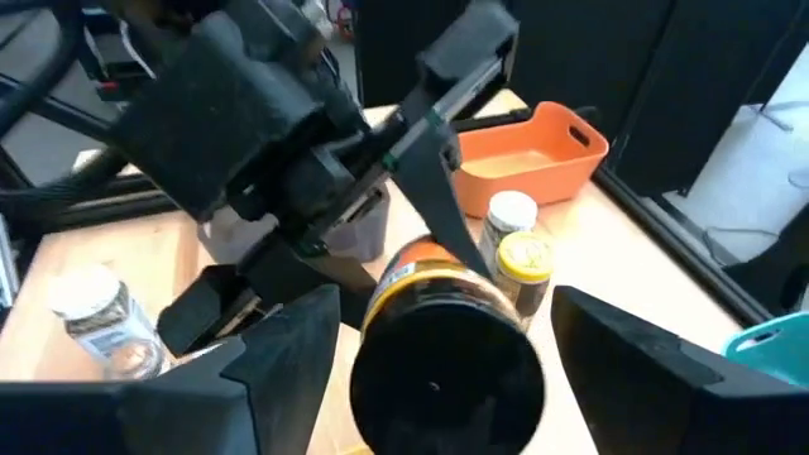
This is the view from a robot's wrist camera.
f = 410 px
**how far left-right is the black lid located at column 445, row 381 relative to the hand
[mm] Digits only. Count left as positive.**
+2

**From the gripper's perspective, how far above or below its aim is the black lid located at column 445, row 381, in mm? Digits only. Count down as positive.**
+6

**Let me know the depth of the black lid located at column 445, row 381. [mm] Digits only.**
89

